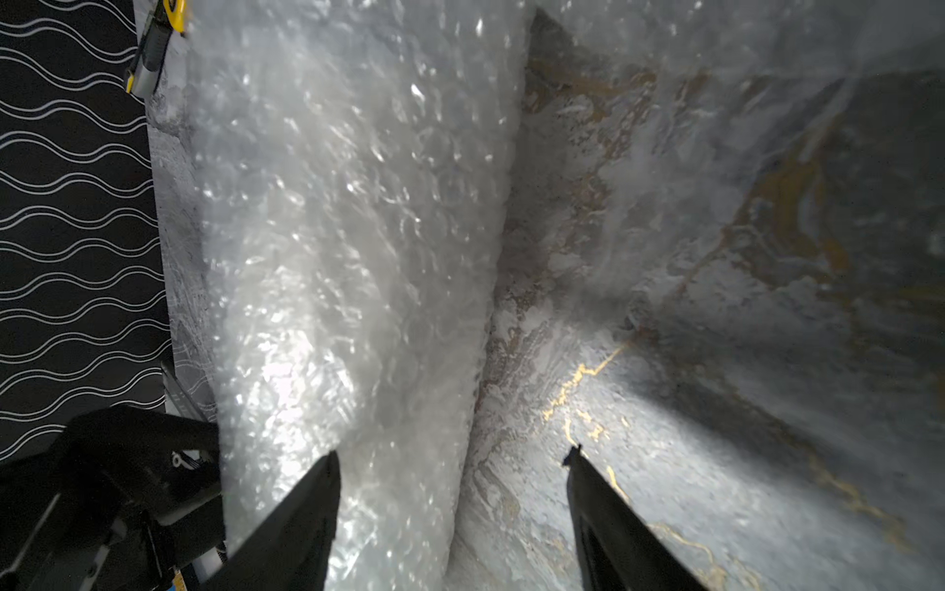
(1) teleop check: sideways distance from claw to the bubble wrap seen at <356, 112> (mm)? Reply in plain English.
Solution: The side offset from the fingertips to the bubble wrap seen at <356, 112> works out to 27 mm to the left.
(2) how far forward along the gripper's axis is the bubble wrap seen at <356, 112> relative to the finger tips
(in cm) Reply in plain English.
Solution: The gripper's remaining advance to be level with the bubble wrap seen at <356, 112> is 2.9 cm.
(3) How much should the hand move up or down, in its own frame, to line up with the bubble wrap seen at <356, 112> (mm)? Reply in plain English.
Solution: The TCP, moving up or down in the end effector's frame to center on the bubble wrap seen at <356, 112>, needs to go 88 mm up.
